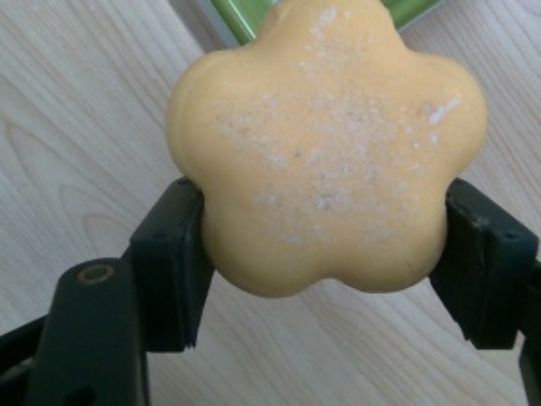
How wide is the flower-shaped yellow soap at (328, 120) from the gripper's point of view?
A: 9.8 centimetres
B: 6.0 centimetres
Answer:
B
